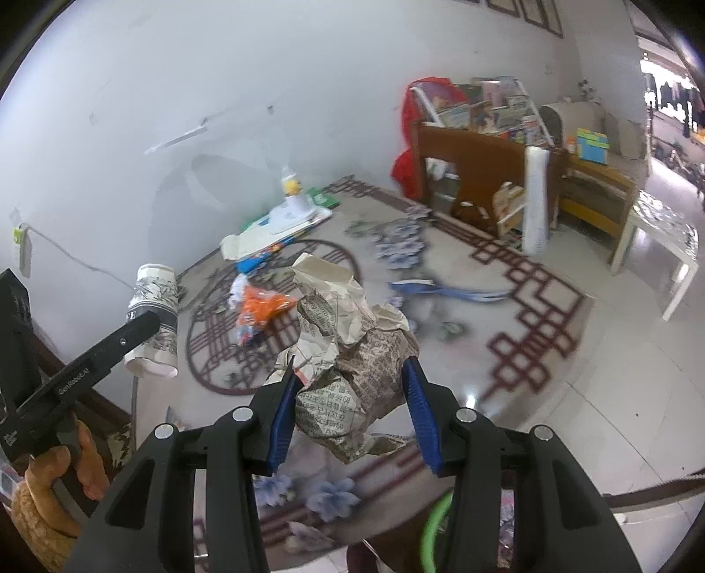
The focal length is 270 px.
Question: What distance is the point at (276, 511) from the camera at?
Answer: 258 mm

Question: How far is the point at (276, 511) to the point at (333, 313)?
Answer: 321 mm

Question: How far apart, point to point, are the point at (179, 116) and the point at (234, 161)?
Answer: 255 mm

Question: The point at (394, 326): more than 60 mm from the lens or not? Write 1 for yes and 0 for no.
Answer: 1

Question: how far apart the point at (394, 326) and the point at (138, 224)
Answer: 939 mm

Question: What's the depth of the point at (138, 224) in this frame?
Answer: 662 mm

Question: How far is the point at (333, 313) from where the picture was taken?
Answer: 107 mm

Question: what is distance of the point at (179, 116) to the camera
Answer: 559 mm

